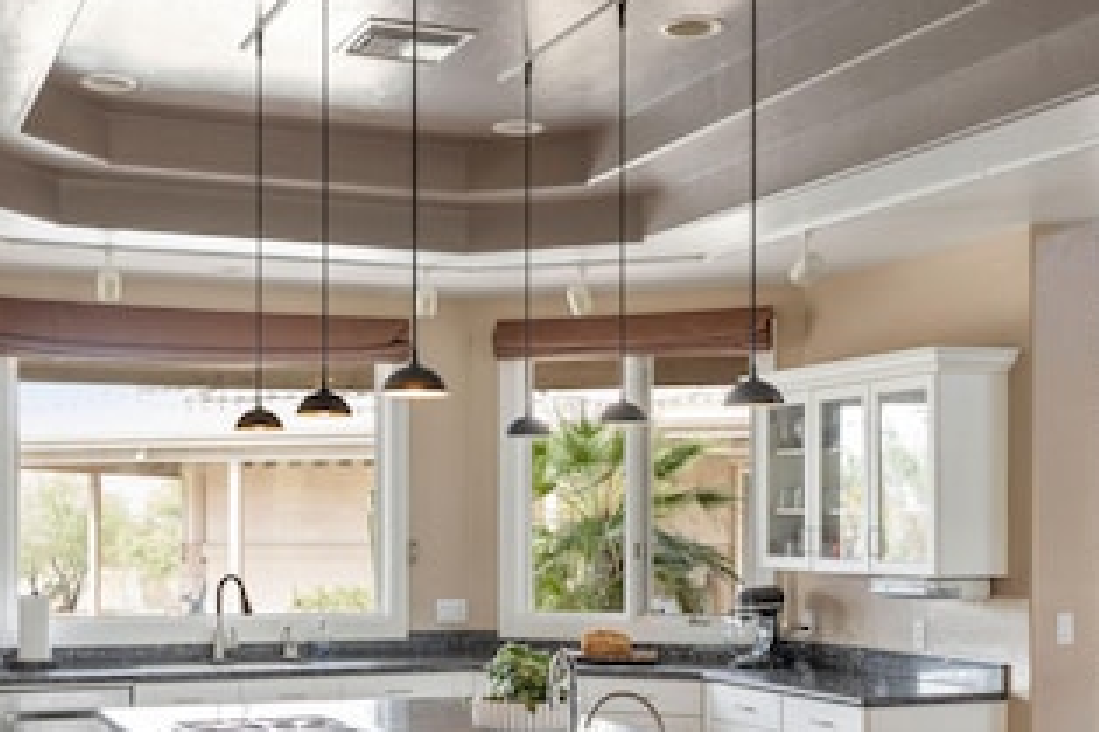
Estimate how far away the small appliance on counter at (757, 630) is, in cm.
653.5
